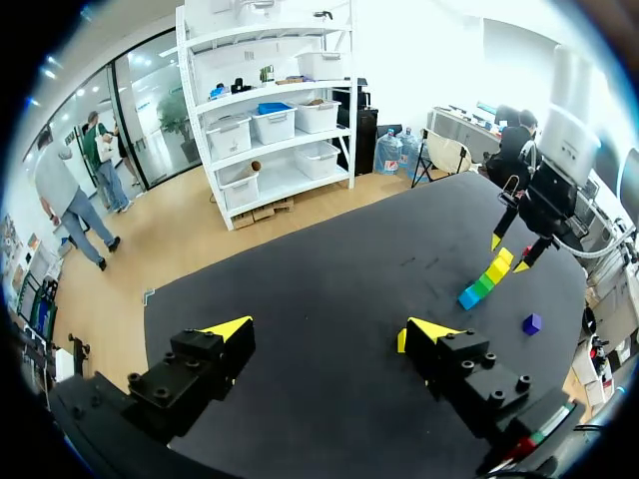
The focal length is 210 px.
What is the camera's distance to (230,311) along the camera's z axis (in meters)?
0.32

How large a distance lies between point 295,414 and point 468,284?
0.38 m

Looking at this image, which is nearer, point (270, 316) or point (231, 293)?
point (270, 316)

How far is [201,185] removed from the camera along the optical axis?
6.584 feet

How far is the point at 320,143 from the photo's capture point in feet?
5.42

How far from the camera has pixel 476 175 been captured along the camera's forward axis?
67.6cm

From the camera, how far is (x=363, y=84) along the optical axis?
1.45m

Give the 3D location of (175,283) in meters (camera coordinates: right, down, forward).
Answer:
(-0.317, 0.082, 0.344)

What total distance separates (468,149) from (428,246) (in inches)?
112.45

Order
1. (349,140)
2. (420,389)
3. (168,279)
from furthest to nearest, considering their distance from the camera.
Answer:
(349,140) > (168,279) > (420,389)

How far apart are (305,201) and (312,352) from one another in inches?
60.25

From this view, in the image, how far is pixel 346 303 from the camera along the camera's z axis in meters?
0.33

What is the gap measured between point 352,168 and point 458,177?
3.817 feet

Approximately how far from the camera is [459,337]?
0.07 meters

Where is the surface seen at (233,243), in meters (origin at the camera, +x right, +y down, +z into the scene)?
(-0.684, 0.000, 1.396)

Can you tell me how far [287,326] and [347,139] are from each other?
1743 millimetres

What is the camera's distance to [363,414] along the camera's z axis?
0.21 metres

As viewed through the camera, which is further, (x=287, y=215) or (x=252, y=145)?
(x=287, y=215)

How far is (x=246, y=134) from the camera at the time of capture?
111.6cm

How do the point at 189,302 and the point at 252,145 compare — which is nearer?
the point at 189,302

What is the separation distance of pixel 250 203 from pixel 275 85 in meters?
0.87

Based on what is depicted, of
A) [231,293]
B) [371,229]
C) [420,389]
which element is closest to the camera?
[420,389]

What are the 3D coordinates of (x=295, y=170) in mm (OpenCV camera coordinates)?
(-294, -643, 1739)
